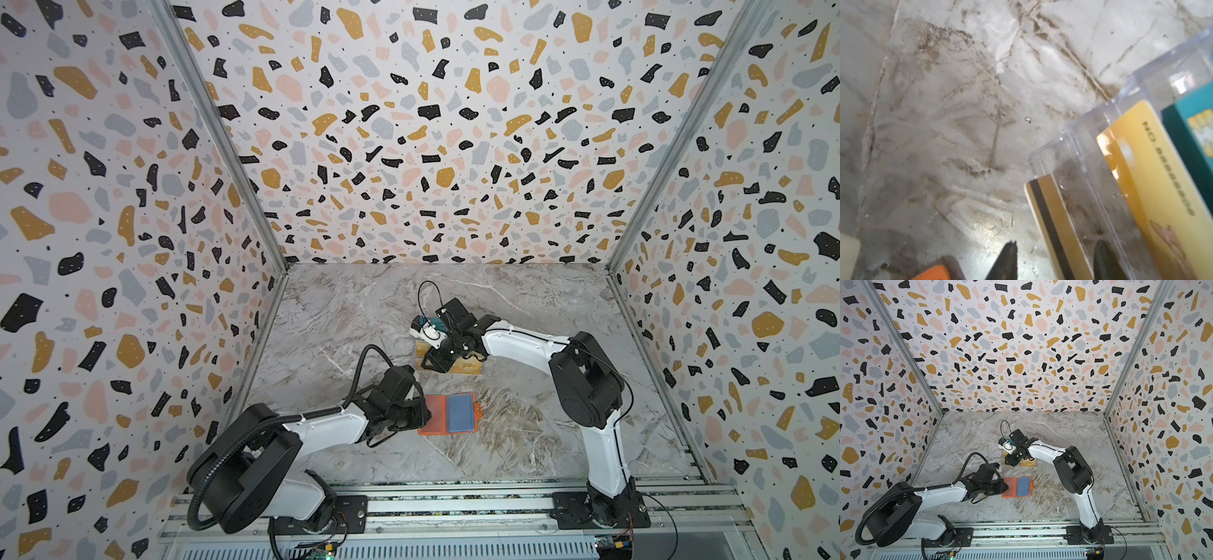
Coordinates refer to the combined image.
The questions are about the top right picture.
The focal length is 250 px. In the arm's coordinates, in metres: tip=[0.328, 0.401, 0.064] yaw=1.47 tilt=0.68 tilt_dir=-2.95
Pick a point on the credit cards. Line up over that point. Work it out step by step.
Credit cards: at (1177, 201)
Where the gripper would land: (1071, 227)
Offset right in the image ≈ 0.040 m
Offset up in the image ≈ 0.022 m
Image right, in the arm's axes = (cos(yaw), sin(yaw)) = (cos(1.47), sin(1.47)) = (0.101, 0.995)
Image up, in the arm's axes = (-sin(yaw), cos(yaw)) = (-0.995, 0.101)
Move = offset right * image right + offset up * image up = 0.040 * (0.101, 0.995) + 0.022 * (-0.995, 0.101) = (-0.018, 0.042) m
Goal = tip + move = (0.328, 0.401) + (-0.018, 0.042) = (0.310, 0.443) m
Length of the move = sqrt((-0.018)^2 + 0.042^2) = 0.046 m
Lined up already (within 0.02 m)? 0.046 >= 0.02, so no
